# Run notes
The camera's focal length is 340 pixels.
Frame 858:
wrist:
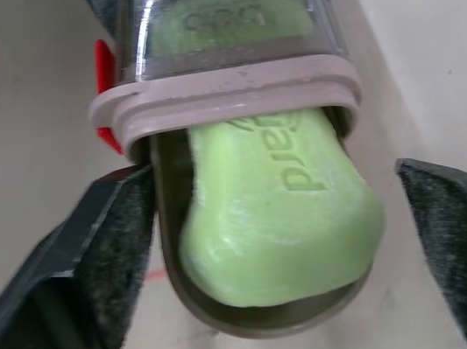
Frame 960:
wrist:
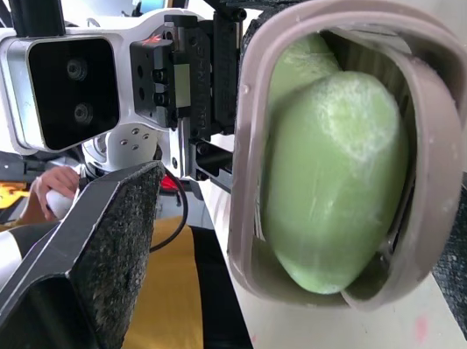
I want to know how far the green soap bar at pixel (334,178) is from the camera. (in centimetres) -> ~5.8 cm
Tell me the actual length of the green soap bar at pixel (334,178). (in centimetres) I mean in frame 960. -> ~4.2 cm
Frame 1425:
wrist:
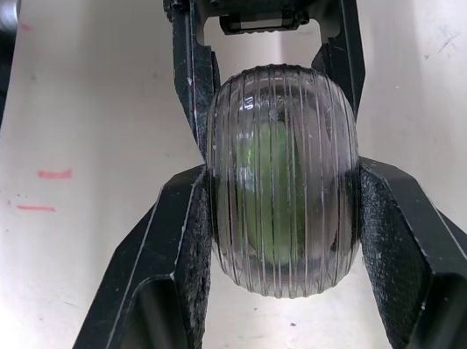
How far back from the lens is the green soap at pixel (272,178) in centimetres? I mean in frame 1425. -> ~8.3 cm
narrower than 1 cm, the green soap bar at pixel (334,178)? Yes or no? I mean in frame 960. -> no
